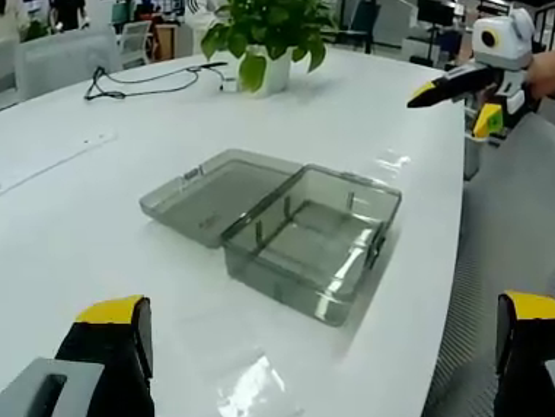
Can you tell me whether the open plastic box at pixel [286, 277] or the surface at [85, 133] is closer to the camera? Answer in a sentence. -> Measured from the camera, the closer of the open plastic box at pixel [286, 277] and the surface at [85, 133] is the open plastic box at pixel [286, 277].
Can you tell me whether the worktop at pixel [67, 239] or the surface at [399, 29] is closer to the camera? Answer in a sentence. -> Measured from the camera, the closer of the worktop at pixel [67, 239] and the surface at [399, 29] is the worktop at pixel [67, 239].
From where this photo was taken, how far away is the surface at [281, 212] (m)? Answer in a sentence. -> The distance between the lens and the surface at [281, 212] is 0.33 m.
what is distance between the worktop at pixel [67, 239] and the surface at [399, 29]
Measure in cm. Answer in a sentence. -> Going straight from the worktop at pixel [67, 239] to the surface at [399, 29] covers 603 cm.
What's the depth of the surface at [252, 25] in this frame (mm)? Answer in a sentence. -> From the lens, the surface at [252, 25] is about 634 mm away.
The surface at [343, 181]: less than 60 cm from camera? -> yes
